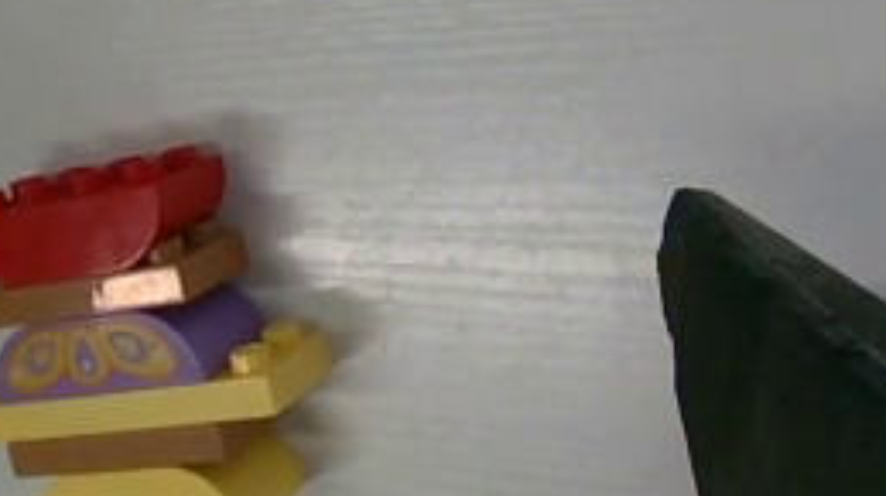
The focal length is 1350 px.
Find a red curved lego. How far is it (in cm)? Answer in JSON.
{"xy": [83, 220], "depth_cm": 31.4}
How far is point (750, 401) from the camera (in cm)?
11.2
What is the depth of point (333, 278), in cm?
32.2
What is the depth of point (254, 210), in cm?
32.8
